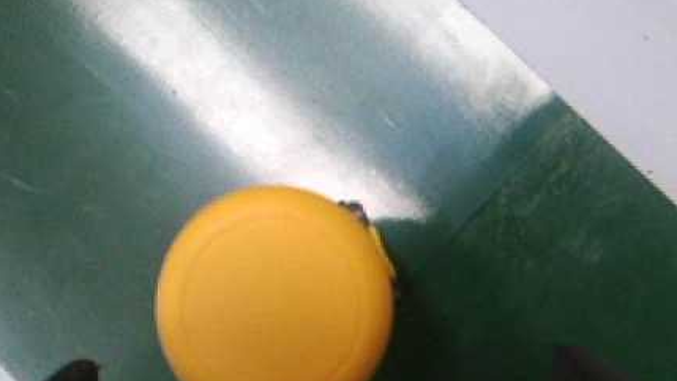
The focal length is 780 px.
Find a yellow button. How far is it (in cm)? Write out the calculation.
Location: (273, 286)
Edge pixels: (157, 307), (392, 307)
Apparent size = 392 - 157 = 235 px
Physical size ≈ 3.9 cm
Depth = focal length × physical size / apparent size = 780 × 3.9 / 235 = 12.9 cm
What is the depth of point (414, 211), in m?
0.197
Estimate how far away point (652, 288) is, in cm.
19.3
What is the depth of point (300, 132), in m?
0.200
